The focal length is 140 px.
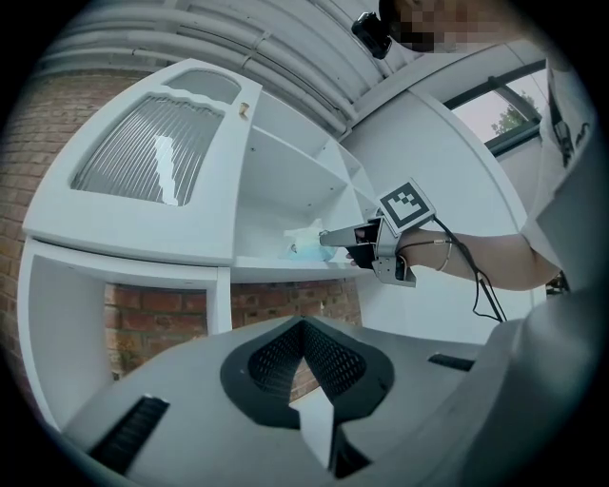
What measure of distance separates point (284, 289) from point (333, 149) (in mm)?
659

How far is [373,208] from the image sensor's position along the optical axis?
0.698 m

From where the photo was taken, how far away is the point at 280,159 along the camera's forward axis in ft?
1.219

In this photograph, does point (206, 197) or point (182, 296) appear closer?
point (206, 197)

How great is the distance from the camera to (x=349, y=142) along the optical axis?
1277 mm

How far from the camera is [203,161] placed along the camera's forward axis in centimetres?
16.1

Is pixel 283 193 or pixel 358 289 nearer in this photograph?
pixel 283 193

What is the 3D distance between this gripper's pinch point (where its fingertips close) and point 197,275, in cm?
12.9

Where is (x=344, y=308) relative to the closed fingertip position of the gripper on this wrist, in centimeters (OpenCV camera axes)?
(22.0, 31.3, 64.9)

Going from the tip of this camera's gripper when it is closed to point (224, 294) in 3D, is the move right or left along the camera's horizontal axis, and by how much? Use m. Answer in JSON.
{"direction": "left", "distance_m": 0.099}

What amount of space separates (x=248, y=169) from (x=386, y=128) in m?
1.359

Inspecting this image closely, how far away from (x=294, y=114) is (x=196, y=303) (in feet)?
2.538

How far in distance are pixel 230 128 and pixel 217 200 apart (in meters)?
0.167

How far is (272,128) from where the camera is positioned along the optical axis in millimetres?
520

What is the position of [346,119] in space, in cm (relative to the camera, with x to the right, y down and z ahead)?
(38.7, -115.0, 104.5)

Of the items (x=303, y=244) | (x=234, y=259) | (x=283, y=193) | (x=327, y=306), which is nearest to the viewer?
(x=234, y=259)

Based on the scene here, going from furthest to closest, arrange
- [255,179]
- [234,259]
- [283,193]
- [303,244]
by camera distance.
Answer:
[283,193]
[255,179]
[303,244]
[234,259]

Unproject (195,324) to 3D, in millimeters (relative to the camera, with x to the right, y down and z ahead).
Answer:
(-310, 230, 318)

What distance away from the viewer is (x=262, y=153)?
344mm

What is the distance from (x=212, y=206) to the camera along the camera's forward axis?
15.4 centimetres

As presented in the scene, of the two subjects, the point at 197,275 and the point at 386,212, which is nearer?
the point at 197,275

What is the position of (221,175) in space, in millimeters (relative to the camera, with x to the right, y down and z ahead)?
(-116, -96, 172)

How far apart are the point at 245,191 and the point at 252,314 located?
42.8 cm

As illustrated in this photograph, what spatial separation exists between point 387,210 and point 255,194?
1.489ft

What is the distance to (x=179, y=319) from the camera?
295 mm

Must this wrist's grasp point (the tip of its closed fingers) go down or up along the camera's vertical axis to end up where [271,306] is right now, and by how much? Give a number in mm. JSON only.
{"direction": "down", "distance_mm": 175}

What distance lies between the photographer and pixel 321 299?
0.666m
